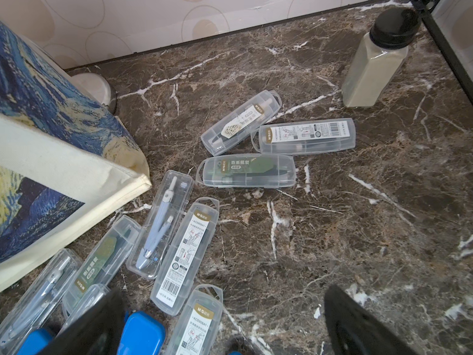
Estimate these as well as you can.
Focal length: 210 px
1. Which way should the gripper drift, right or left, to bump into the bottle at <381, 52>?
right
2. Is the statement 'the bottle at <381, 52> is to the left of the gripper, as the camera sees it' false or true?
false
